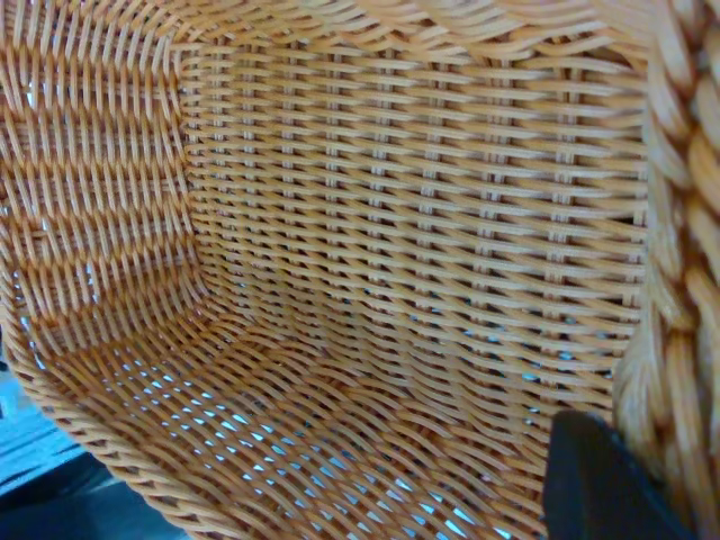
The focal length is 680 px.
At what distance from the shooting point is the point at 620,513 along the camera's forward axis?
0.294 ft

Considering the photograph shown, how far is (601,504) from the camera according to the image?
0.092 metres

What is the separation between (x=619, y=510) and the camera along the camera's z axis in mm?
90
